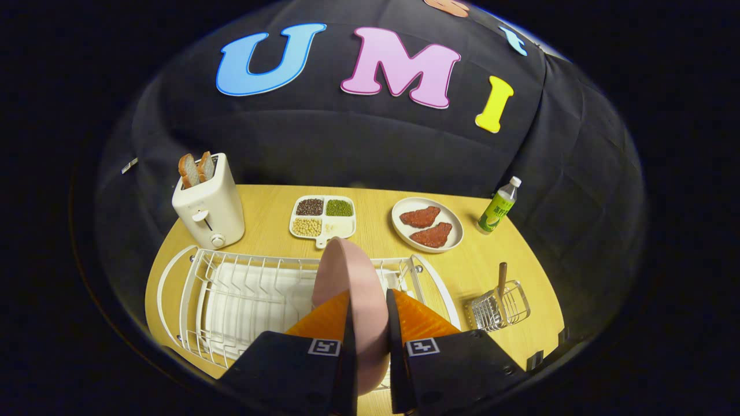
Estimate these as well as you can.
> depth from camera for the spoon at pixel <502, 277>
Seen from the camera, the spoon at pixel <502, 277> lies at a depth of 235 millimetres.
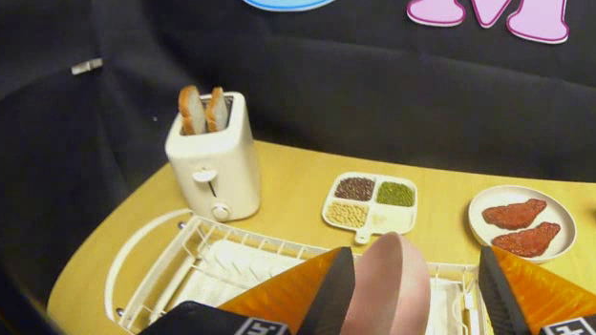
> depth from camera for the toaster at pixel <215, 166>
Seen from the camera, the toaster at pixel <215, 166> lies at a depth of 430 millimetres.
